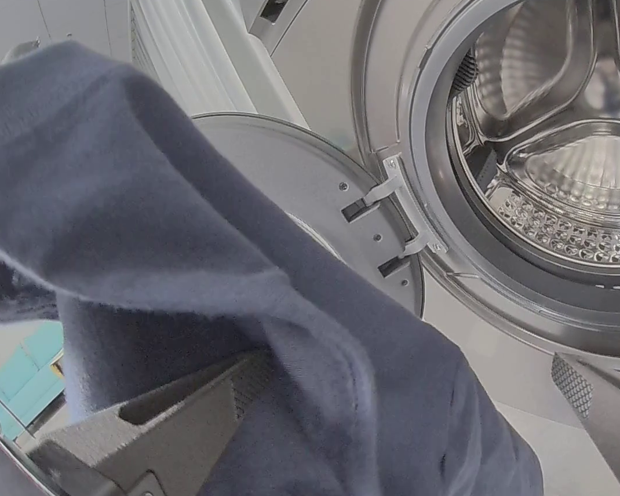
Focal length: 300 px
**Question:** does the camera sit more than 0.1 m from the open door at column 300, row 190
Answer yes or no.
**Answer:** yes

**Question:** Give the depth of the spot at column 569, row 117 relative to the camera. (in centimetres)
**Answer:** 32.0 cm

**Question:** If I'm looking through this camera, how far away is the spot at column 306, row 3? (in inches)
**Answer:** 9.7 in

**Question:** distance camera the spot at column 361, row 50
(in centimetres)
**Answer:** 24.4 cm

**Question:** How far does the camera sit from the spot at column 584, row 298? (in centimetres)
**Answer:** 22.7 cm

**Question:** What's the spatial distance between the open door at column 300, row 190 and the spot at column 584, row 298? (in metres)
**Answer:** 0.324 m

